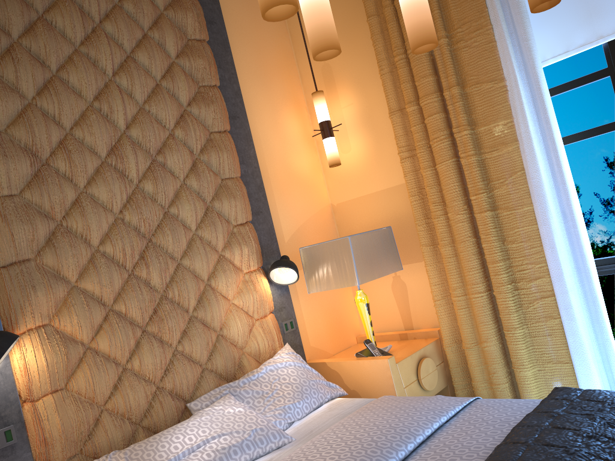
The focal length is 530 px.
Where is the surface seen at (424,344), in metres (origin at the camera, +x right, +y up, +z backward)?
(0.75, -0.66, -3.41)

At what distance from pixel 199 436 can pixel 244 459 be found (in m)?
0.24

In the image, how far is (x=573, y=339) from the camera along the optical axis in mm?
2884

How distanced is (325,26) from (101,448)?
2026mm

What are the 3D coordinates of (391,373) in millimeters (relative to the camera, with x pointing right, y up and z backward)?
(485, -755, -3060)

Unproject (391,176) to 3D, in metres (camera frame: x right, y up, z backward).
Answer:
(0.58, 0.45, -3.67)

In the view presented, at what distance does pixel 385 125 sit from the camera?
3.64 metres

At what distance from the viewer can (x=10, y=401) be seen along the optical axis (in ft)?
7.23

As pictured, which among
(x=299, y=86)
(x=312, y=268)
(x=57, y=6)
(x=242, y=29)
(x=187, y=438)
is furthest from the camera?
(x=299, y=86)

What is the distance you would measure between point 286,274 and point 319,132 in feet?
4.15

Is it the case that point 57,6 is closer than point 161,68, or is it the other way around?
point 57,6

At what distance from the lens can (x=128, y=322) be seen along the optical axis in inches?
103

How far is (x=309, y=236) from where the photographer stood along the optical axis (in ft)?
12.5

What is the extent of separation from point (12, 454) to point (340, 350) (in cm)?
220

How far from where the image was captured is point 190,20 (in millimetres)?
3240

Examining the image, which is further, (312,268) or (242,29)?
(242,29)

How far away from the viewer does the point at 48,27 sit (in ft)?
8.49

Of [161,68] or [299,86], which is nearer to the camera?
[161,68]

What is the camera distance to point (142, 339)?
8.71 ft

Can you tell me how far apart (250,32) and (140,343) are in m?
2.32

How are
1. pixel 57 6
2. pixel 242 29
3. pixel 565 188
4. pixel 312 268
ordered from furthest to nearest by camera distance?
pixel 242 29
pixel 312 268
pixel 565 188
pixel 57 6

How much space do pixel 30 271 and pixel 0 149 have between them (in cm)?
54

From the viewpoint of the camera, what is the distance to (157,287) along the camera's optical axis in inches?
109
